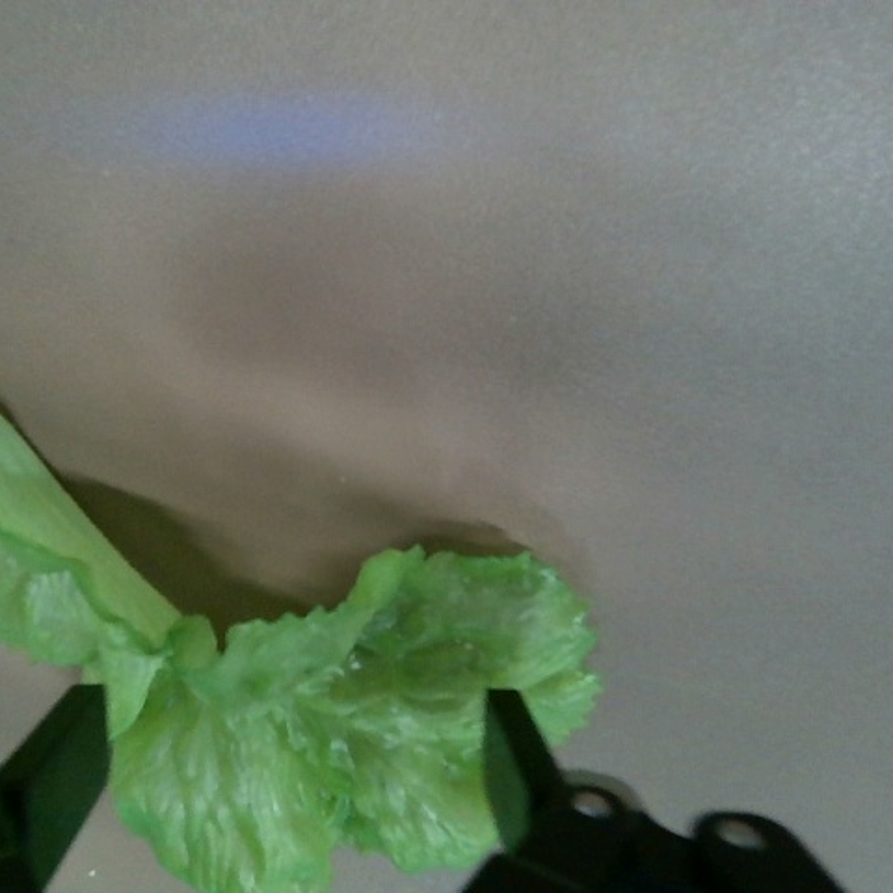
* **tool-frame up/down offset to the green lettuce leaf at <296, 743>:** down by 0.01 m
* **the green lettuce leaf at <296, 743> camera depth:** 0.17 m
